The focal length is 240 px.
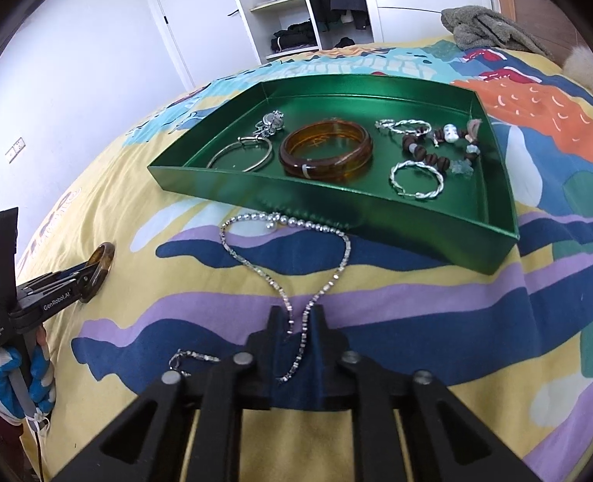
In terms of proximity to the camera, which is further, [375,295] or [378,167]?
[378,167]

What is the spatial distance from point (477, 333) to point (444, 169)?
116 millimetres

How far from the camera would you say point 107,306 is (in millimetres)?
150

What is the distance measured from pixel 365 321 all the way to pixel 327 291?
0.080 feet

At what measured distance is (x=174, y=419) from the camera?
0.155ft

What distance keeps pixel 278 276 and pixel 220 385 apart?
73 mm

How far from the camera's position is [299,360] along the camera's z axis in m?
0.10

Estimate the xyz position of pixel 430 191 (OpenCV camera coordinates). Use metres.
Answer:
(0.088, -0.033, 0.136)

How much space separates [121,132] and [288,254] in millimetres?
2129

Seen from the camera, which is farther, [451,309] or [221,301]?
[221,301]

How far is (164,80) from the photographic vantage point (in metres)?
1.66

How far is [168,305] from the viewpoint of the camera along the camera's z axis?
12.4 cm

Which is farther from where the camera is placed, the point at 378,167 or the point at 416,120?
the point at 416,120

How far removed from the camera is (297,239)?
0.14 m

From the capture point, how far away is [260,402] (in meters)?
0.06

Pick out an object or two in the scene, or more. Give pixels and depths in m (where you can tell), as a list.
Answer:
- brown bead bracelet (438, 138)
- thin silver hoop (242, 155)
- green tray (261, 190): 0.146 m
- silver beaded necklace (296, 222)

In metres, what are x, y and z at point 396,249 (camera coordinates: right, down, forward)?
(0.054, 0.004, 0.119)

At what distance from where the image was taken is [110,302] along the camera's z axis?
151 millimetres
